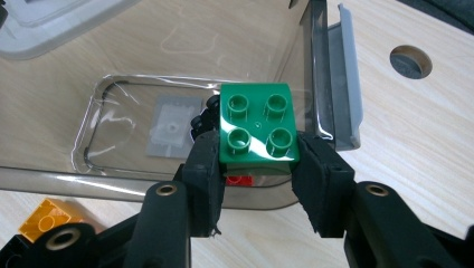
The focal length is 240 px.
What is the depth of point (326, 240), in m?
0.221
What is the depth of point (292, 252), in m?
0.218
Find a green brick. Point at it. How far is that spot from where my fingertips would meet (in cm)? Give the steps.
Where the fingertips would meet: at (255, 148), depth ≈ 11.2 cm
Green brick: at (258, 152), depth ≈ 9.3 cm
Forward = object depth - fingertip depth = 9.3 - 11.2 = -1.9 cm
Right of the fingertips ≈ 0.0 cm
Down from the fingertips ≈ 0.1 cm
Total distance = √(forward² + right² + down²) = √((-1.9)² + 0.0² + 0.1²) = 1.9 cm
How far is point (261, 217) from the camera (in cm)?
22.8
